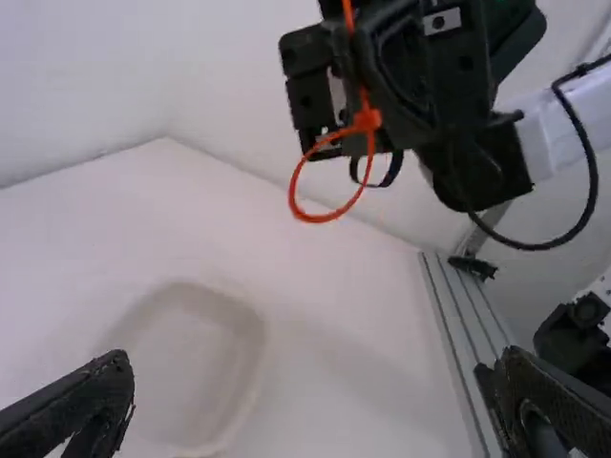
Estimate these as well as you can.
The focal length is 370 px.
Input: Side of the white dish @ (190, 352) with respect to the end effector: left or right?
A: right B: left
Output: B: left
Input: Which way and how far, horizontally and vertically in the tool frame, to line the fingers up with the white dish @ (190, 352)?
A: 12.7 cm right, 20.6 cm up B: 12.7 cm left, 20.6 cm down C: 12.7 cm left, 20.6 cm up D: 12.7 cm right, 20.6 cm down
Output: B: 12.7 cm left, 20.6 cm down
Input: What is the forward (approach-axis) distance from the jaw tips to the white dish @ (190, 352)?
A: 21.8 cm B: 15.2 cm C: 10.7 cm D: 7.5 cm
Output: A: 21.8 cm
